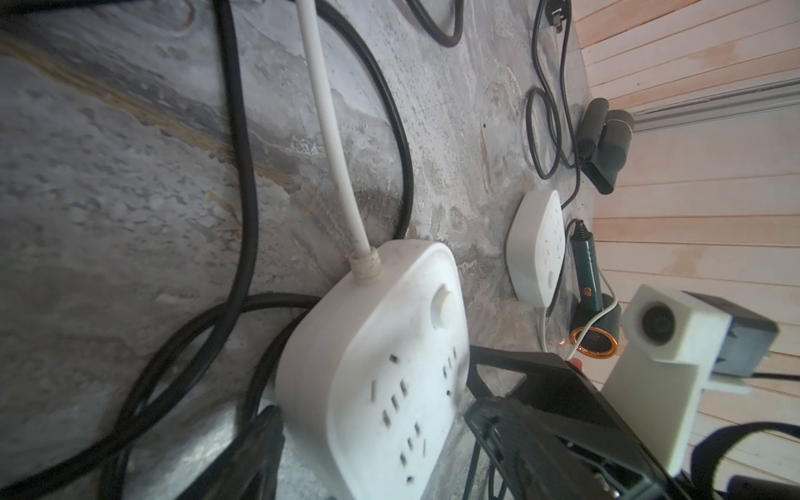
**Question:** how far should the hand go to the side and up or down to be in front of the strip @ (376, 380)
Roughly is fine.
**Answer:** 1 centimetre left, 1 centimetre up.

